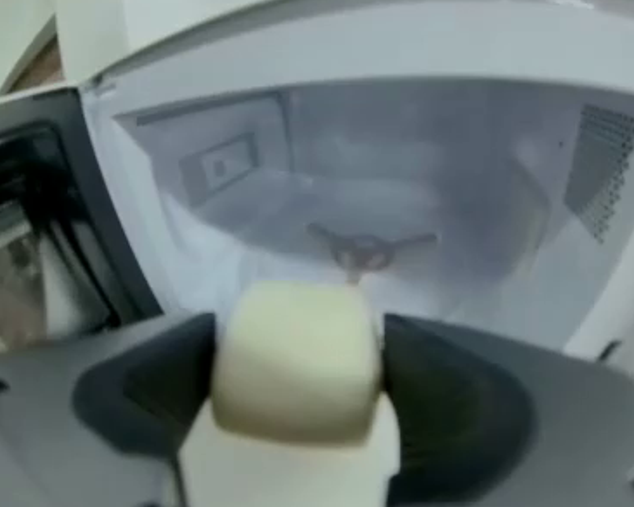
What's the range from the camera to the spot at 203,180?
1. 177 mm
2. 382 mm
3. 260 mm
3
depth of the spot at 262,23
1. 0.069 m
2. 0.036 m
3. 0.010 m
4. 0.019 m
1
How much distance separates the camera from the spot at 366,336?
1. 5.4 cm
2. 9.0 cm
2
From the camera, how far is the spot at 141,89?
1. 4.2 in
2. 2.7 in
1
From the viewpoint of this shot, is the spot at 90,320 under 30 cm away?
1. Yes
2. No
1
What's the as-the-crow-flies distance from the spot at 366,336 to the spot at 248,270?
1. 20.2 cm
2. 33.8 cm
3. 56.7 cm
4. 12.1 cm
1
